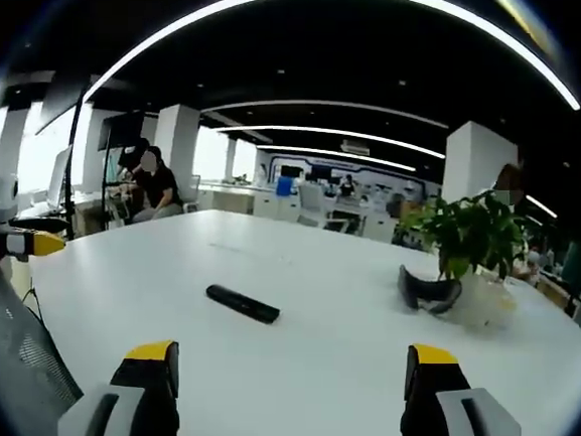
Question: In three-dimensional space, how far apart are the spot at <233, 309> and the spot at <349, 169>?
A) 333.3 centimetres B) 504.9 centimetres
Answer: B)

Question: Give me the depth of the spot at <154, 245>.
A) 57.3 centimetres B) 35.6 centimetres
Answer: A)

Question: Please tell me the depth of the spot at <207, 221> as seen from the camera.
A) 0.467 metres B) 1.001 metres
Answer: B)

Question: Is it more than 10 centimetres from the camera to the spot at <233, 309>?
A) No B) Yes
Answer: B)

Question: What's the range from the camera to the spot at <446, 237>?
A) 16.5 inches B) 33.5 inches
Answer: A)

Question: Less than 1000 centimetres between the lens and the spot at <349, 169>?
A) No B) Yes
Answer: B)

